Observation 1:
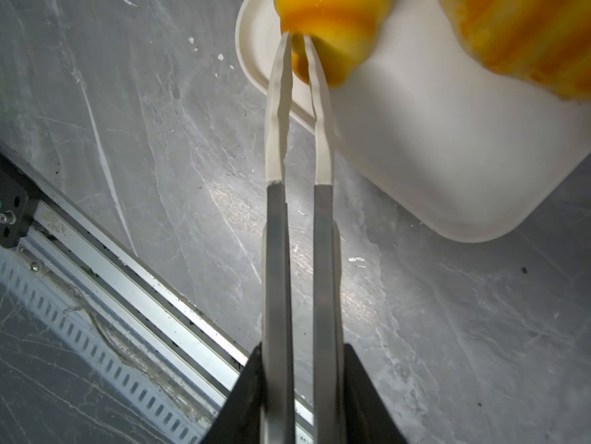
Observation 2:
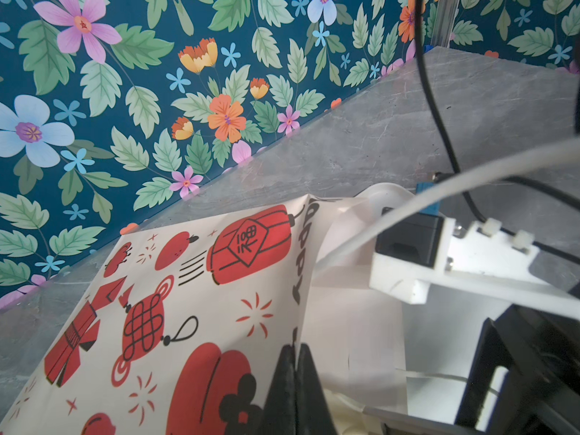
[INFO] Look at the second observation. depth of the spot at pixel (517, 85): 446 mm
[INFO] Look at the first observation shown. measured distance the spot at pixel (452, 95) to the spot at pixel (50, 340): 427 mm
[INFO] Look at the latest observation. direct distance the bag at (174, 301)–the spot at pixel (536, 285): 197 mm
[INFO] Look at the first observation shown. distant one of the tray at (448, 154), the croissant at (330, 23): the tray
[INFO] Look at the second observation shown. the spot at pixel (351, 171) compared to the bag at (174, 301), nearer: the bag at (174, 301)
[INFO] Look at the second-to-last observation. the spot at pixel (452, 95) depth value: 154 mm
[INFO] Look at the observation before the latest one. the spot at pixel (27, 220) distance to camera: 255 mm
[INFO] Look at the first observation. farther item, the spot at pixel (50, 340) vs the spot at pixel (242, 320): the spot at pixel (50, 340)
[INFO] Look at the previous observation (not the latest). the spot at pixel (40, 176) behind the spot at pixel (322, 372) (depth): 173 mm
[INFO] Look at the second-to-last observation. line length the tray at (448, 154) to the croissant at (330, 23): 105 mm
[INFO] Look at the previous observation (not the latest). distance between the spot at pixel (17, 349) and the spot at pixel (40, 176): 189 mm
